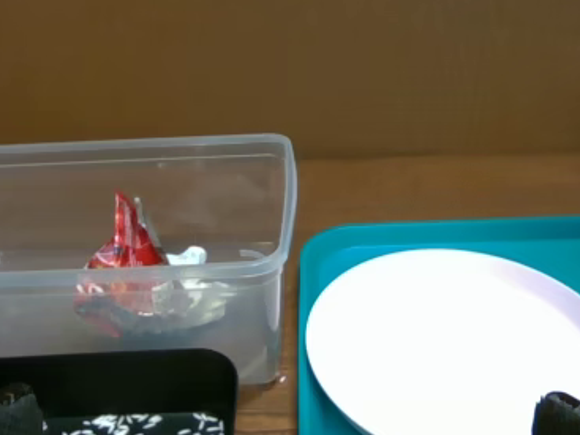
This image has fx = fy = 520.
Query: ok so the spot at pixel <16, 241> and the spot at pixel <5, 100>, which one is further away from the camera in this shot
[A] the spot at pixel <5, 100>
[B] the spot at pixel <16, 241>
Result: A
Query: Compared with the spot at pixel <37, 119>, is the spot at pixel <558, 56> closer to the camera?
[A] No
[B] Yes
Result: B
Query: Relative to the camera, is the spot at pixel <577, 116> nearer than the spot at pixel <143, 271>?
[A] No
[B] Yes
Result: A
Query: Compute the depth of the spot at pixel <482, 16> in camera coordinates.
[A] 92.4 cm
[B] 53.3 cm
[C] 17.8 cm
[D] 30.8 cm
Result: B
